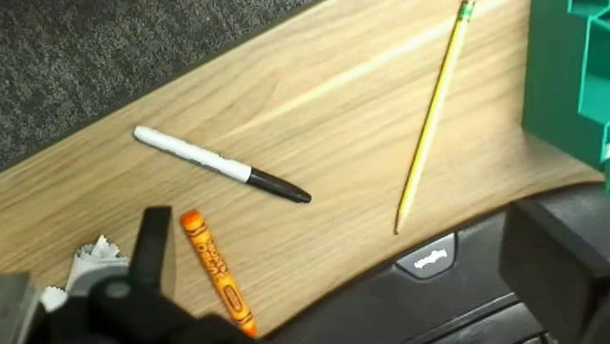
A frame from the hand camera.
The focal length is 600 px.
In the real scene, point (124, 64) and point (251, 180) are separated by 787 mm, point to point.
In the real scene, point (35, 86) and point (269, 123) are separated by 848 mm, point to point.
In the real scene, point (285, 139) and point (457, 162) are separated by 130 mm, point to point.
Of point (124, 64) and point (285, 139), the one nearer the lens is point (285, 139).
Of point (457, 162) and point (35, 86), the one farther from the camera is point (35, 86).
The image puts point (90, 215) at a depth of 430 mm.
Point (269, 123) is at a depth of 429 mm.
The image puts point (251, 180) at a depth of 430 mm.
